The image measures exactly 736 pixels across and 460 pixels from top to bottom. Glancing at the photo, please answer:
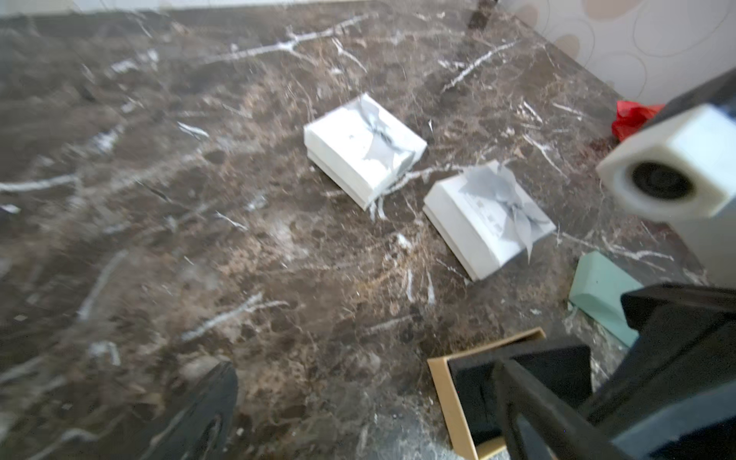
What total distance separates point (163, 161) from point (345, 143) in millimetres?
144

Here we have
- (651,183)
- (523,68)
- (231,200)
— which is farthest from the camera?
(523,68)

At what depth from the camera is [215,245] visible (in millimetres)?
180

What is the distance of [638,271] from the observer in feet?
0.832

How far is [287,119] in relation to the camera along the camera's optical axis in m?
0.252

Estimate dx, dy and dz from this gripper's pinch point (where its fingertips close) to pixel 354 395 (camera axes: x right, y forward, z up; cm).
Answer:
(-0.7, 5.9, -4.4)

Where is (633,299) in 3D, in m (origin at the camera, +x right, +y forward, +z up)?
(0.141, 0.135, -0.035)

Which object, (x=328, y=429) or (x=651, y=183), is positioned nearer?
(x=651, y=183)

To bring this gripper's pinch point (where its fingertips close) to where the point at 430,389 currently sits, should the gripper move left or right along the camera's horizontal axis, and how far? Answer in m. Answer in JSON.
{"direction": "right", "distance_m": 0.042}

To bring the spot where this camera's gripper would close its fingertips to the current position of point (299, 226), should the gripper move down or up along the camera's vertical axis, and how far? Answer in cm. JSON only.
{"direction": "up", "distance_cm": 5.1}

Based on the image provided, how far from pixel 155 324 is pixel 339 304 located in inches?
4.26

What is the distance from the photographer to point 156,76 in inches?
9.60

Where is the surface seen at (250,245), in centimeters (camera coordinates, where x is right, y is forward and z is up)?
(-8.2, 18.5, -1.2)

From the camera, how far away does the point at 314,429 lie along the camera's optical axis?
14.3 centimetres

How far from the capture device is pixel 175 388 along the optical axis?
0.457 feet

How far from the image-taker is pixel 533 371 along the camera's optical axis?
0.452 ft

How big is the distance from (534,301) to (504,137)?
7.50 inches

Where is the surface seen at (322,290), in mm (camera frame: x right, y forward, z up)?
(-30, 181, -41)

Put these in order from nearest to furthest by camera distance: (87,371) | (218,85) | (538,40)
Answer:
(87,371), (218,85), (538,40)

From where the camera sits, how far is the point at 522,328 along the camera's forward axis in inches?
7.82

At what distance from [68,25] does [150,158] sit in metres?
0.189

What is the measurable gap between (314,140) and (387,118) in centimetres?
6.8

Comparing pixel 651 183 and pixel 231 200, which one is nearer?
pixel 651 183

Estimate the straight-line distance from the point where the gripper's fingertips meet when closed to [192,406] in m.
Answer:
0.054

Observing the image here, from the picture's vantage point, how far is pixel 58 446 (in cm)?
12.1

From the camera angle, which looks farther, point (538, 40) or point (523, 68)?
point (538, 40)

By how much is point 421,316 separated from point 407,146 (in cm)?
12.4
